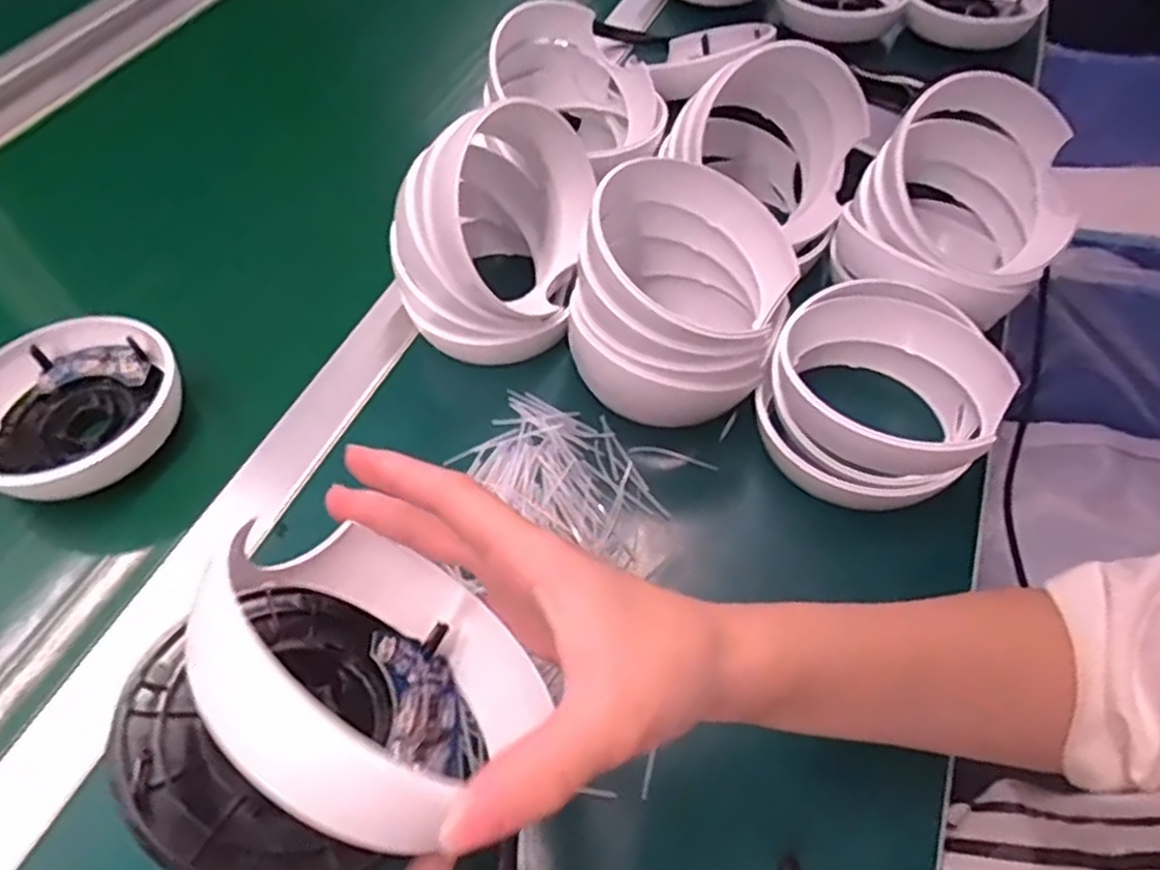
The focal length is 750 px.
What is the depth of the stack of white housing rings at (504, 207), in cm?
44.4
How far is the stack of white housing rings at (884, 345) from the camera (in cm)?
40.7
